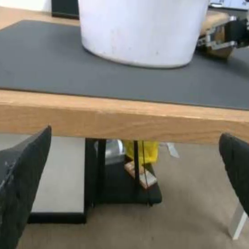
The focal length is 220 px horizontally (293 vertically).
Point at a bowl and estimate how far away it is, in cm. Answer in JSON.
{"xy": [144, 19], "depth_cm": 28.7}
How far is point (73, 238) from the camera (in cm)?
108.0
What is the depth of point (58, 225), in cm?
112.5
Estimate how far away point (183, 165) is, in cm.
162.4
